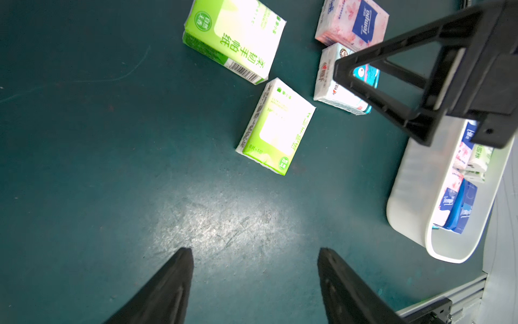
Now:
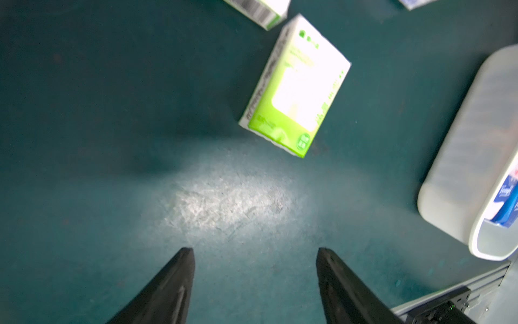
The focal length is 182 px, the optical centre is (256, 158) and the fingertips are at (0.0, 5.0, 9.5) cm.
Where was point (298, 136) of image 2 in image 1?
[279, 159]
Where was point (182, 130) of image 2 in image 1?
[193, 156]
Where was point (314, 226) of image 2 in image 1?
[298, 235]
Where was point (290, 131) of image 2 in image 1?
[273, 155]
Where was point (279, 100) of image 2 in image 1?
[264, 133]
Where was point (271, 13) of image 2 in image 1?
[257, 77]
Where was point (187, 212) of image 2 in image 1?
[194, 221]
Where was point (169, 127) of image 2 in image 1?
[183, 154]
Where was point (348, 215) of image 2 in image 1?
[327, 225]
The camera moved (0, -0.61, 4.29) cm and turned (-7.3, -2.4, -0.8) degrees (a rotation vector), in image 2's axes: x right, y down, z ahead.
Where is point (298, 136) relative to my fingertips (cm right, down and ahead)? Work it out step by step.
In image 1: (279, 159)
Lens distortion: small
With the camera's turn undone = (279, 159) rotated by (7.3, 2.4, 0.8) degrees = (287, 136)
Disparity in x = 287 - 298 = -11 px
Pixels from centre = 287 - 256 = 31 px
Depth = (focal length * move right - pixels from centre * move ahead) / disparity = (182 * 0 - 31 * 4.29) / (-11) = (0 - 132.99) / (-11) = -132.99 / (-11) = 12.1 cm
Right of the camera ≈ 2.7 cm
Down from the camera ≈ -1.3 cm
Offset = (right, down, depth) - fingertips = (2.7, -1.3, 12.1) - (0.0, 5.0, 9.5) = (2.7, -6.3, 2.6) cm
If I closed now, would that point be between the fingertips? no
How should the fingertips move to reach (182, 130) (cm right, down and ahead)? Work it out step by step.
In image 1: (193, 156)
Lens distortion: small
With the camera's turn undone = (193, 156) rotated by (7.3, 2.4, 0.8) degrees = (201, 132)
Disparity in x = 201 - 182 = 19 px
Pixels from centre = 201 - 256 = -55 px
Depth = (focal length * move right - pixels from centre * move ahead) / disparity = (182 * 0 - (-55) * 4.29) / 19 = (0 - (-235.95)) / 19 = 235.95 / 19 = 12.4 cm
Right of the camera ≈ -5.1 cm
Down from the camera ≈ -1.7 cm
Offset = (right, down, depth) - fingertips = (-5.1, -1.7, 12.4) - (0.0, 5.0, 9.5) = (-5.1, -6.7, 2.9) cm
If I closed now, would that point be between the fingertips? no
